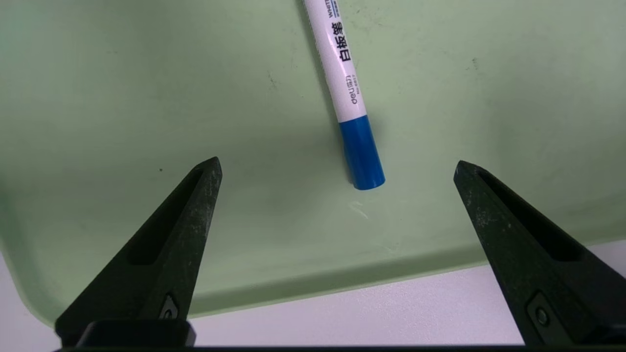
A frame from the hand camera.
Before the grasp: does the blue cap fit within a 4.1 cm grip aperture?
yes
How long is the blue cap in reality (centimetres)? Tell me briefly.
Approximately 3.8 cm.
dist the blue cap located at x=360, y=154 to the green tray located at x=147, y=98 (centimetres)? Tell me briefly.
approx 11.8 cm
